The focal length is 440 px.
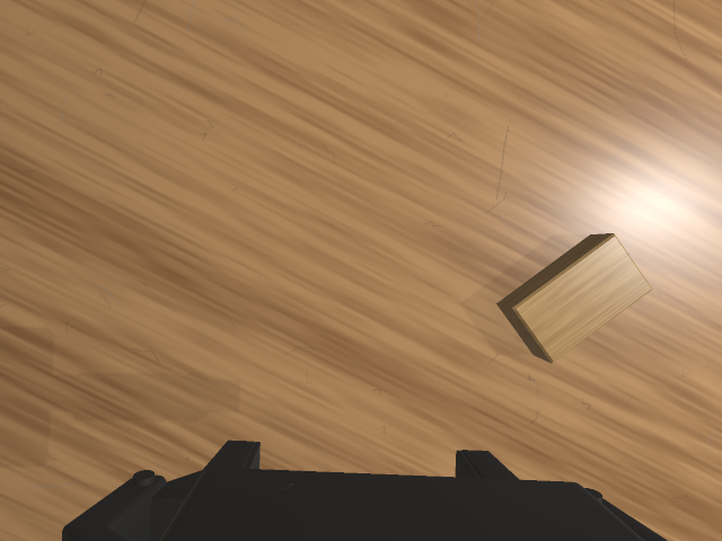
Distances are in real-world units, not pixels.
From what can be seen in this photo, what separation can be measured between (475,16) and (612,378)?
0.183m

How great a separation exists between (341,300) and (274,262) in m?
0.036

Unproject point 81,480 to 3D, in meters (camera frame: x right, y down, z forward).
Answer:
(-0.130, 0.098, 0.197)

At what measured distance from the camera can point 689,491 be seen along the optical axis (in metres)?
0.229

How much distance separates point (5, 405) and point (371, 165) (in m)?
0.202

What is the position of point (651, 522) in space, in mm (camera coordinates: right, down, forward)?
(141, 124, 228)

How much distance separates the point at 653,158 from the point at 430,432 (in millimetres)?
168

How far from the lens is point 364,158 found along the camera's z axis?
0.205m

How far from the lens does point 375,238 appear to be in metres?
0.207

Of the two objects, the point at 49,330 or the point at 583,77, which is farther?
the point at 583,77

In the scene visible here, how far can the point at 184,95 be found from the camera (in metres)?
0.195

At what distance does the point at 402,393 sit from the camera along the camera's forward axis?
0.695 feet

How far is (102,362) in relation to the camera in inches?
7.72

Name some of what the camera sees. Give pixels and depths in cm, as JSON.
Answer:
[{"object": "block", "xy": [574, 296], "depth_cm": 19.9}]

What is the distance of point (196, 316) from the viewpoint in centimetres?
20.0

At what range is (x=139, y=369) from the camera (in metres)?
0.198

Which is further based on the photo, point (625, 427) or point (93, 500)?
point (625, 427)
